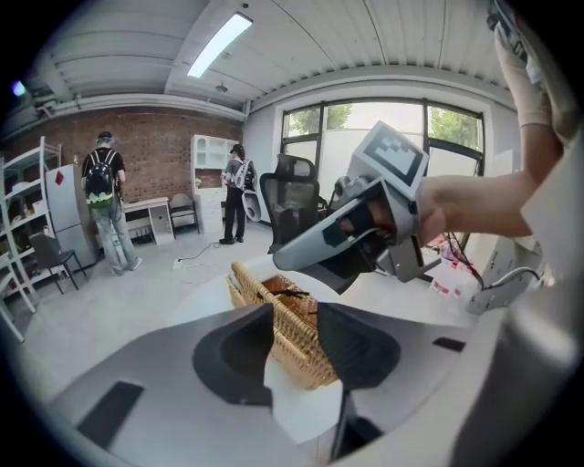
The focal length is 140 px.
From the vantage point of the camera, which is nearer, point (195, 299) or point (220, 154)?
point (195, 299)

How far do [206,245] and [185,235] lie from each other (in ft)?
2.507

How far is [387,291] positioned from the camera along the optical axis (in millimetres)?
1377

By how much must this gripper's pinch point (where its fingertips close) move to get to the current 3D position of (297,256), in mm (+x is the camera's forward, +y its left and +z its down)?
(24, 4, -31)

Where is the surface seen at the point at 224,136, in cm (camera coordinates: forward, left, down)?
(269.2, 166.8, -234.6)

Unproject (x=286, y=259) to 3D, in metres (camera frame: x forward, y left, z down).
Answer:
(0.137, 0.007, 0.026)

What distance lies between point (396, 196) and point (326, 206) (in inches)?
94.20

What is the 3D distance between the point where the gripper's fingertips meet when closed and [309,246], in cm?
4.7

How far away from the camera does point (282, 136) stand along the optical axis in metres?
2.704

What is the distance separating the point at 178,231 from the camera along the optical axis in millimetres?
2512

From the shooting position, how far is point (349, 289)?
1.420m

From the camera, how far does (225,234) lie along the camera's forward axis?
2.159 m

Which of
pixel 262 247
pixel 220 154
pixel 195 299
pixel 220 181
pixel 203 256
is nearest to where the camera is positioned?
pixel 195 299

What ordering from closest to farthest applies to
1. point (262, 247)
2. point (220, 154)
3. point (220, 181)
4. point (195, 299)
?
point (195, 299), point (262, 247), point (220, 154), point (220, 181)

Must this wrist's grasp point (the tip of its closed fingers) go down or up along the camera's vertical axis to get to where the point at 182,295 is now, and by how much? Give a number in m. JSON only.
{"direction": "down", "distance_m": 0.557}

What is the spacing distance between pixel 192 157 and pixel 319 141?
8.301 ft

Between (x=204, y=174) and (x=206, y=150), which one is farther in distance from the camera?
(x=204, y=174)

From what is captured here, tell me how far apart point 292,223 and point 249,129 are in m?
3.269

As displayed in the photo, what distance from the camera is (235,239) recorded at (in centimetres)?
232.3

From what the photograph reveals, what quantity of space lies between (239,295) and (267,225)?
306.4 centimetres

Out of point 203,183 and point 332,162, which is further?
point 203,183

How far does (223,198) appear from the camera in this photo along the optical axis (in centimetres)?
264.6

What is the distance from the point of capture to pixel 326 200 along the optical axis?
8.618ft

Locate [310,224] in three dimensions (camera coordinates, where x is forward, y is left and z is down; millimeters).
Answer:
(1134, -143, -74)

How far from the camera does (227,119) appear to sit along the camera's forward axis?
2.569 meters

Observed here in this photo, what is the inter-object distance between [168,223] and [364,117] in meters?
4.064

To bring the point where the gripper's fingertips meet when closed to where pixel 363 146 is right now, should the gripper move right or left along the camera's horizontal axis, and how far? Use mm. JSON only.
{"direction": "right", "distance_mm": 65}
